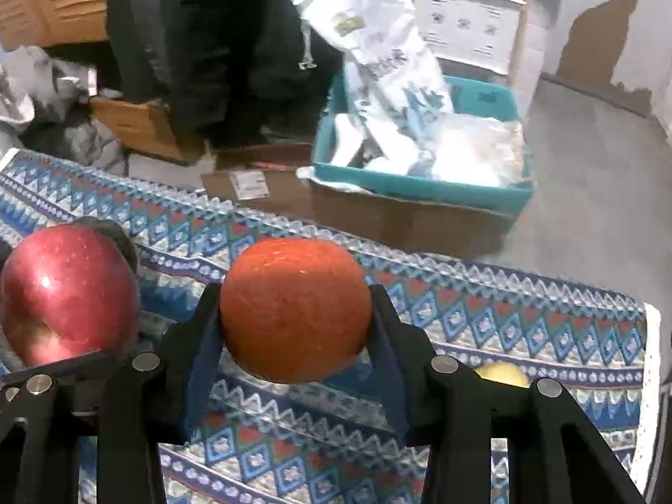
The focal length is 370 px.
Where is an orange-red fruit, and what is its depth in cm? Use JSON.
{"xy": [294, 299], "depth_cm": 8.9}
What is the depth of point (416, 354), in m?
0.080
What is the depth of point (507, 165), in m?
0.480
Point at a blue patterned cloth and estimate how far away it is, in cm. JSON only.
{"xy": [296, 487], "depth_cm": 26.5}
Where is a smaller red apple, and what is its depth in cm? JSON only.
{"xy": [68, 294], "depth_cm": 11.7}
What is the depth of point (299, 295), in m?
0.090
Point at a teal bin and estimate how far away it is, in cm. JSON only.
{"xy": [472, 97], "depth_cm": 63.2}
